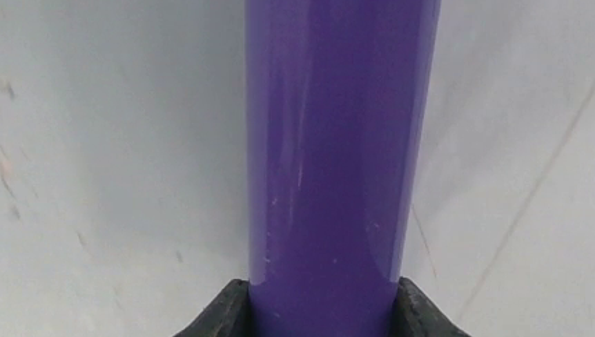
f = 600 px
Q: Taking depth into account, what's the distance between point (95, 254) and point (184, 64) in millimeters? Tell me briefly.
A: Around 57 mm, point to point.
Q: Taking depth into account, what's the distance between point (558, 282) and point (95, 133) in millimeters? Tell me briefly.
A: Around 134 mm, point to point.
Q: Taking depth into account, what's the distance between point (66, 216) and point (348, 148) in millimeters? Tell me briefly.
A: Around 84 mm, point to point.
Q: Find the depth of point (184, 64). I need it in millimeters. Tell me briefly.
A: 138 mm, roughly.
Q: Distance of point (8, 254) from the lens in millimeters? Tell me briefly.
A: Its depth is about 155 mm.
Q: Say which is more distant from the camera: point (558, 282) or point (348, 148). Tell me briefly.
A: Point (558, 282) is further away.
